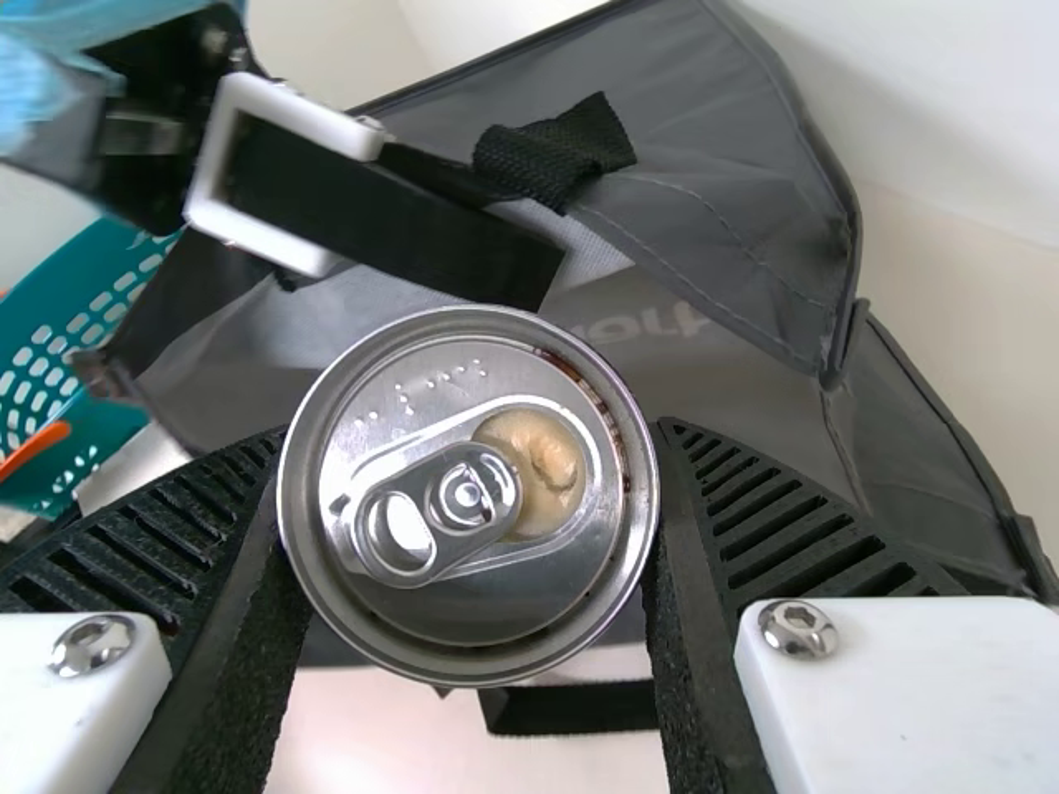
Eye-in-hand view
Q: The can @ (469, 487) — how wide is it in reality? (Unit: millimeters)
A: 53 mm
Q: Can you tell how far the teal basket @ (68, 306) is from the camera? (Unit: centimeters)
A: 68.0 cm
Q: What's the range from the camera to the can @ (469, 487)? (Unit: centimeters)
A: 9.0 cm
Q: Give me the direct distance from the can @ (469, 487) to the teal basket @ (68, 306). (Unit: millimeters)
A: 768 mm
